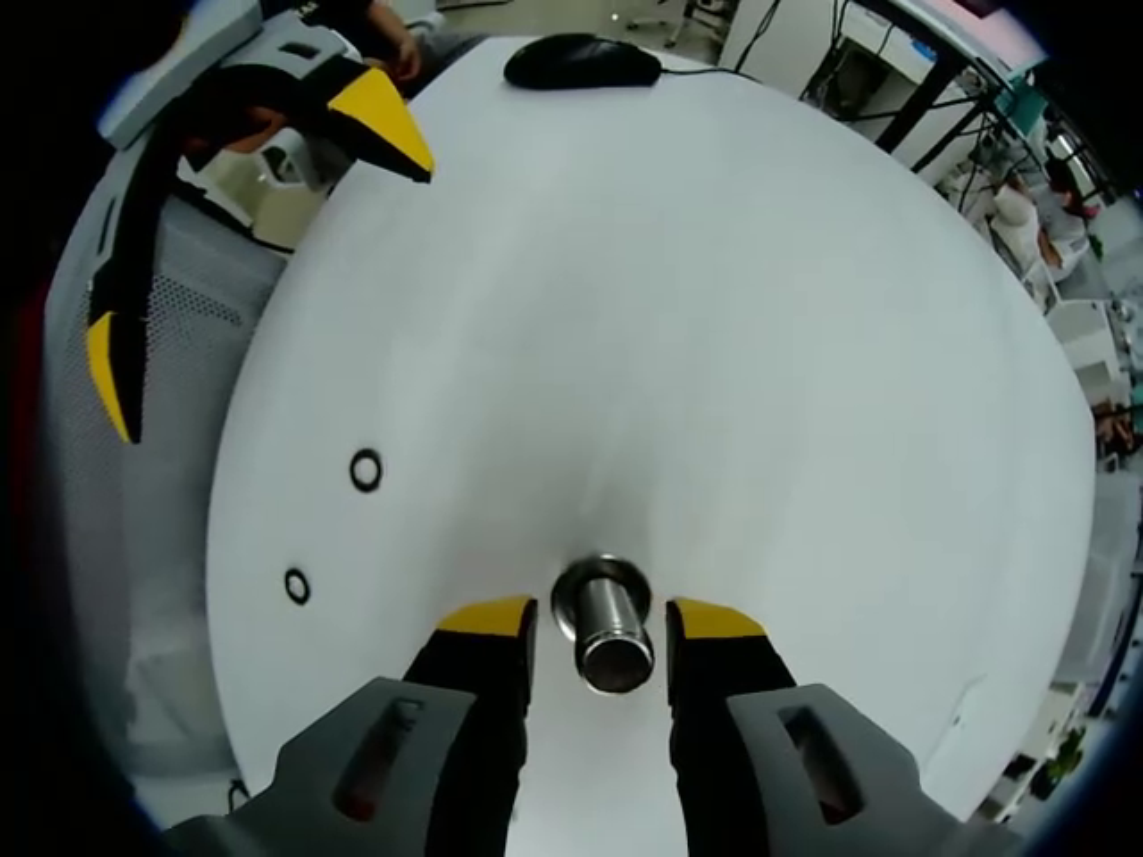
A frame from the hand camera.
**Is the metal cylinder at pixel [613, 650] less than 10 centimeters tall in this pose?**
Yep

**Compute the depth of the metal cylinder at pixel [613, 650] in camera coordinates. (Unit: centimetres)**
About 7.6 centimeters

